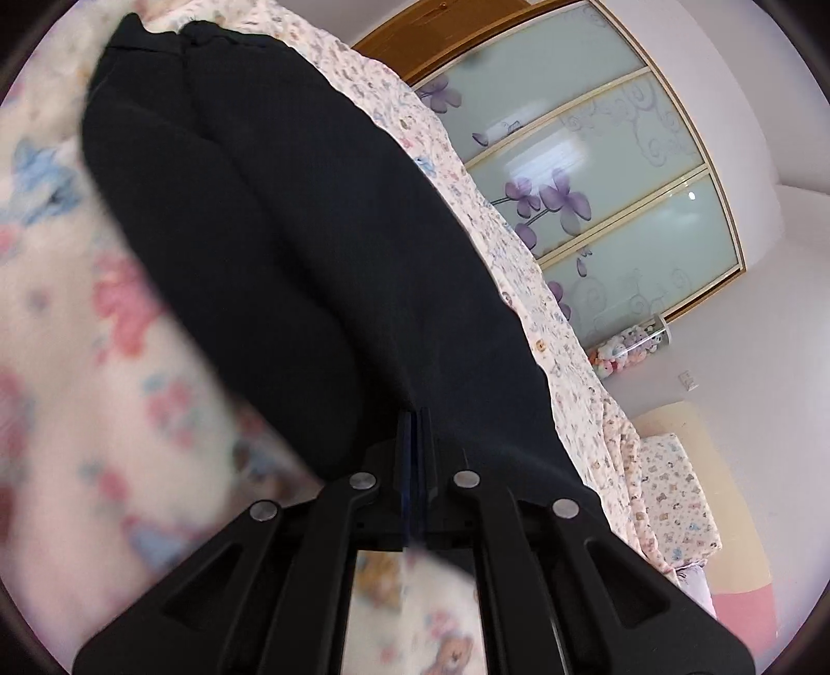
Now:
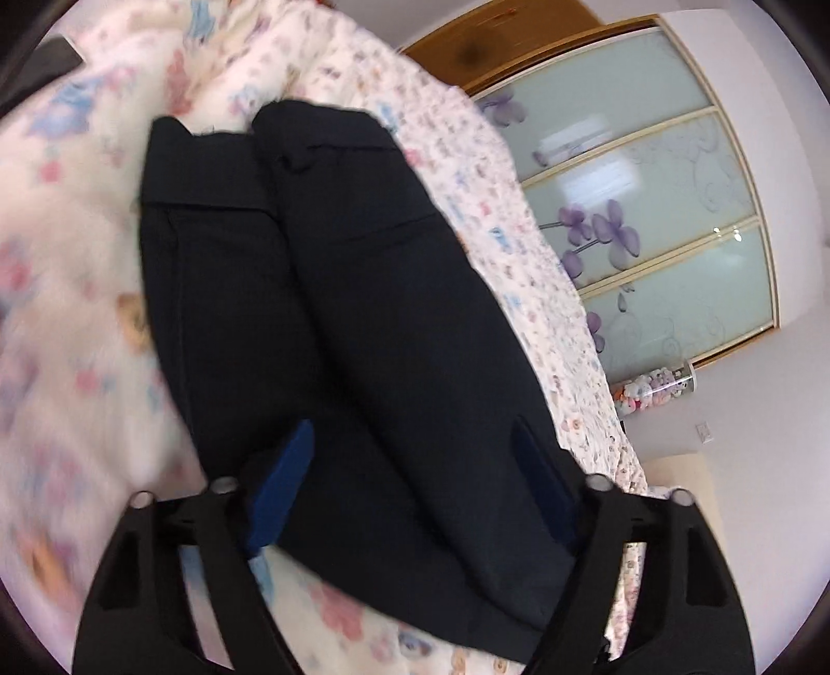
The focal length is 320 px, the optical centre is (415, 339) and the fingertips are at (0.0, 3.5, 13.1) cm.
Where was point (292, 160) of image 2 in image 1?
[197, 40]
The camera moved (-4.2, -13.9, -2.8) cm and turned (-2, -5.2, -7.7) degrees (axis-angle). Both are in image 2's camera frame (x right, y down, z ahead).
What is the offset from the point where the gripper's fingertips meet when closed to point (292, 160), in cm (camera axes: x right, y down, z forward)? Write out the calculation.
Match in image 1: (197, 40)
Lens distortion: too large to triangulate
Depth ≈ 13.6 cm
Right of the camera ≈ -6.3 cm
Down from the camera ≈ -9.2 cm
Offset = (right, down, depth) − fingertips = (-6.3, -9.2, 13.6) − (0.0, 3.5, 13.1) = (-6.3, -12.7, 0.5) cm
Between the fingers? no
